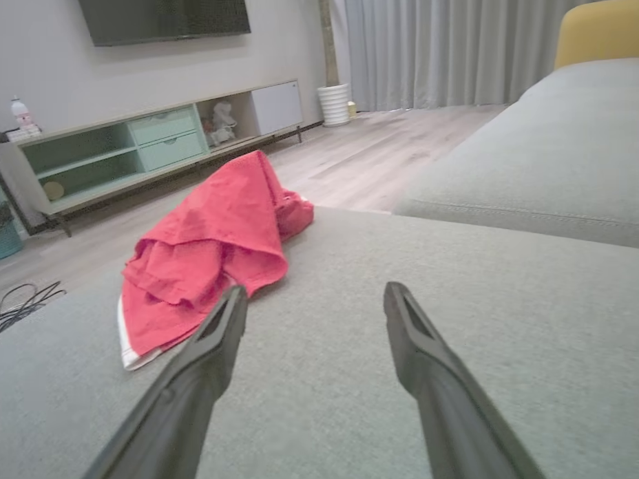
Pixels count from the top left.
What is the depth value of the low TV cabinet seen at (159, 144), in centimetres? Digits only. 205.9
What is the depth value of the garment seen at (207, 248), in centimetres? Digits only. 34.3
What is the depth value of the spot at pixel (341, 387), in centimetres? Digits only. 20.5
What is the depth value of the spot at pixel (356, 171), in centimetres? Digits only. 199.9
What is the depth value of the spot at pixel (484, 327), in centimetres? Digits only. 22.9
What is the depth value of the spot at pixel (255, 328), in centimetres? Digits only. 27.1
